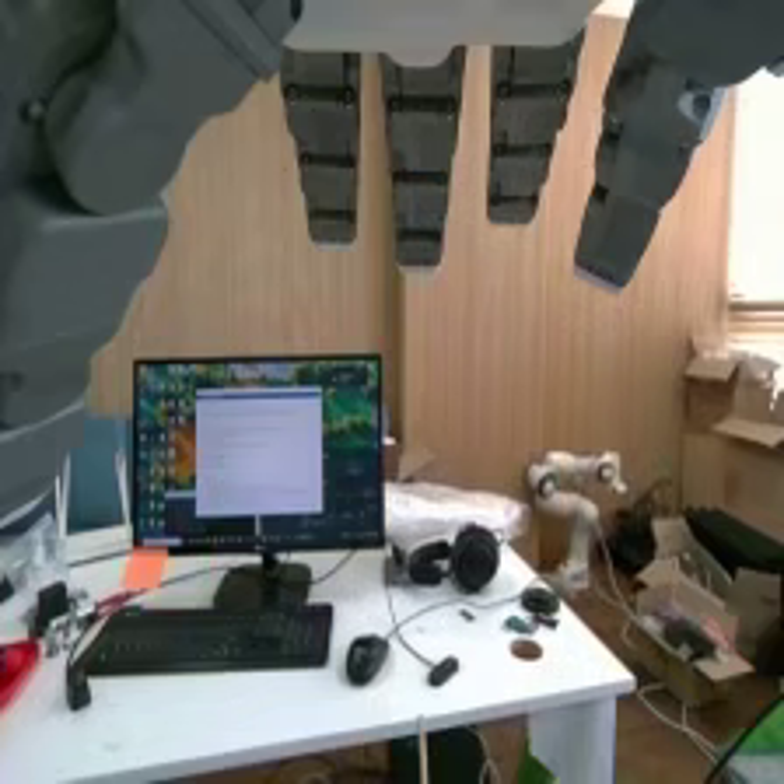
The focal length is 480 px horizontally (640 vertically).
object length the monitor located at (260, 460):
531 millimetres
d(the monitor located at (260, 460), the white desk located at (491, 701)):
583 millimetres
